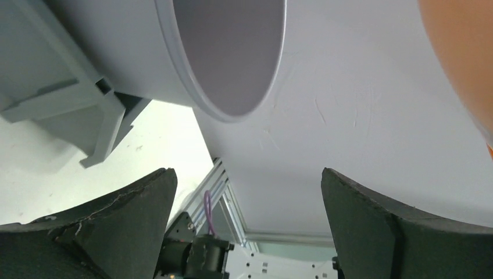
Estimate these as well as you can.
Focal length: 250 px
Exercise: find the lateral displacement from the fingertips to the pale grey bucket at pixel (163,65). Use a full sentence. Answer: Compared with the fingertips, the pale grey bucket at pixel (163,65) sits off to the side by 0.065 m to the left.
How much does the wrist need to advance for the fingertips to be even with the pale grey bucket at pixel (163,65)? Use a full sentence. Answer: Only counting the approach direction, the pale grey bucket at pixel (163,65) is forward of the fingertip plane by 0.085 m.
